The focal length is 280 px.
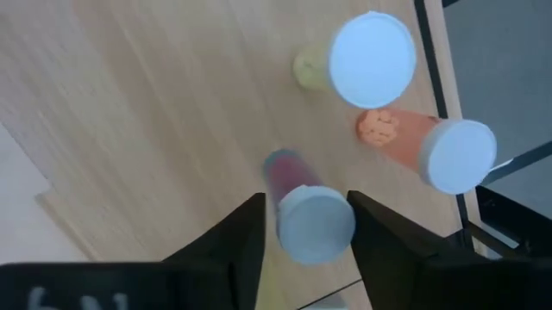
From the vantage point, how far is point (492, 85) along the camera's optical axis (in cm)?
112.4

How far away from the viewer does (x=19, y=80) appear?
11.7 centimetres

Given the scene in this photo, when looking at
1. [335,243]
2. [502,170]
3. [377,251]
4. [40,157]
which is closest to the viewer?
[377,251]

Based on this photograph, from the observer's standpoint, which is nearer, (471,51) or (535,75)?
(471,51)

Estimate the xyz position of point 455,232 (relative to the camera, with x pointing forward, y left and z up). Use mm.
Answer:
(186, -119, -51)

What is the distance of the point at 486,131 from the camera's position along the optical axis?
94mm

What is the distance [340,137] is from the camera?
5.93 inches

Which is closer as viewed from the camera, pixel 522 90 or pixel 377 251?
pixel 377 251

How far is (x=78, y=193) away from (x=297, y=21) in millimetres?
134

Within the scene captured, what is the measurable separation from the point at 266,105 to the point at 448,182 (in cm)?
8.5

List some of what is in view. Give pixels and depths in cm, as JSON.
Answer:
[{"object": "yellow-green vial", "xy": [371, 58], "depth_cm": 7.9}, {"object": "orange vial", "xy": [428, 151], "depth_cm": 9.4}, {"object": "pink white-capped vial", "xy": [301, 207], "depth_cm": 9.1}]

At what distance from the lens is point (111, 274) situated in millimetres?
35

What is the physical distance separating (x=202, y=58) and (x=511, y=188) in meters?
1.643

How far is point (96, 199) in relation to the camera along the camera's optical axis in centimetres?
13.7

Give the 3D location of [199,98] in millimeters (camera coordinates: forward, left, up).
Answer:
(132, 38, 28)

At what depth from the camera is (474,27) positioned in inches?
41.09

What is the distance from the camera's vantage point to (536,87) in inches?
45.85

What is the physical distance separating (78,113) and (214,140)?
61mm
